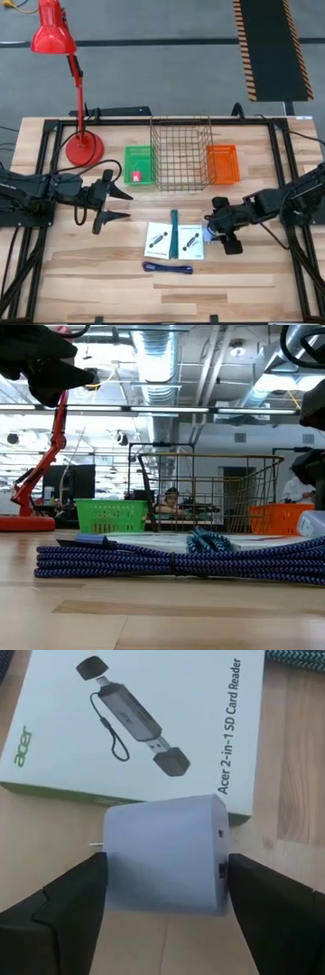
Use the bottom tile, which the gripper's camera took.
Centering the tool tip on the pale blue square seen at (164, 867) calls for a sideways translation of 0.2 cm to the left.
The camera is separated from the pale blue square seen at (164, 867) by 9.9 cm.
